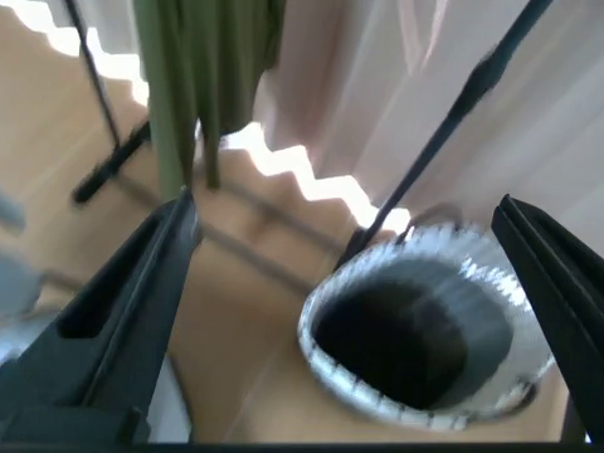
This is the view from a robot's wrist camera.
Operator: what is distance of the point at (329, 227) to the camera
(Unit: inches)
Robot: 46.5
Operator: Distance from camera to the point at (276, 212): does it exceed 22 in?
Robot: Yes
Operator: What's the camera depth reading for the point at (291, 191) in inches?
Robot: 47.1
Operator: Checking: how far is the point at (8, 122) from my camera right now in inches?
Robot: 44.8
